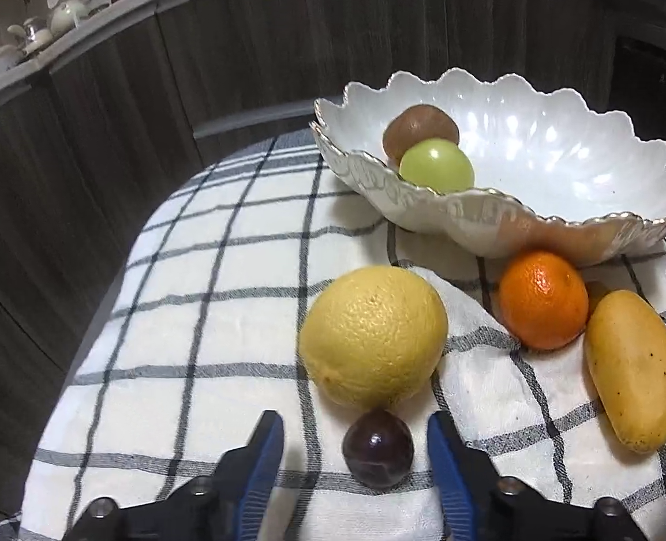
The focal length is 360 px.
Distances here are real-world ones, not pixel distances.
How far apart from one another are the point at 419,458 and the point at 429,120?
0.760ft

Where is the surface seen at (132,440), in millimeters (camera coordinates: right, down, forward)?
(-102, 80, 141)

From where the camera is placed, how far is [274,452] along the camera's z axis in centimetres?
10.0

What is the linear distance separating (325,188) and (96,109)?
0.81 metres

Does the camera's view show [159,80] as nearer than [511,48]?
No

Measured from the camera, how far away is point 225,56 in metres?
0.65

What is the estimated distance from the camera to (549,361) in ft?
0.46

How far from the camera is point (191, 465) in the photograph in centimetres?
13.0

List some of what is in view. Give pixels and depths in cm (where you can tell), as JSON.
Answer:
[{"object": "mango", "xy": [635, 369], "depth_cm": 10.0}, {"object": "green grape", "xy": [437, 166], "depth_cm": 20.3}, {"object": "yellow lemon", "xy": [373, 337], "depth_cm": 11.1}, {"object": "kiwi", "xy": [419, 129], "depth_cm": 24.7}, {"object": "white scalloped bowl", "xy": [560, 213]}]

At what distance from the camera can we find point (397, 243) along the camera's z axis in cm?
21.1

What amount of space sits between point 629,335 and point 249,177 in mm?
326

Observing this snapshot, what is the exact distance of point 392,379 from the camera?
0.11 meters

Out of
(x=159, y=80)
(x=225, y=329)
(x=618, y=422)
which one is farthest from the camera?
(x=159, y=80)

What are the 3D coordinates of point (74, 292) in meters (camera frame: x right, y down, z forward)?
(-0.704, 0.027, 0.777)

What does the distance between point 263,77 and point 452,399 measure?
2.514 feet

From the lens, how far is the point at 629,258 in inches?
7.38

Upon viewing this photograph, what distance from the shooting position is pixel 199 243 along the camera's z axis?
26.0 cm

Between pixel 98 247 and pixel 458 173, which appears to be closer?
pixel 458 173
